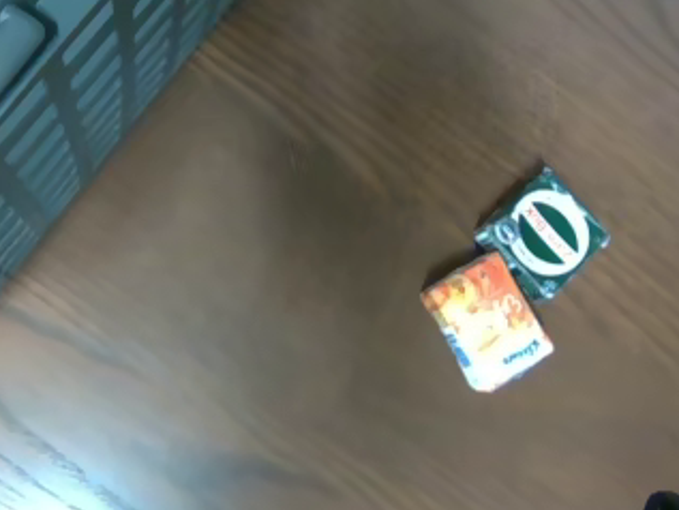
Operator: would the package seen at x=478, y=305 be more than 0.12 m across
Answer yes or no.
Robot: no
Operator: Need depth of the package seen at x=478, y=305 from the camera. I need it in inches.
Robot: approx. 16.9 in
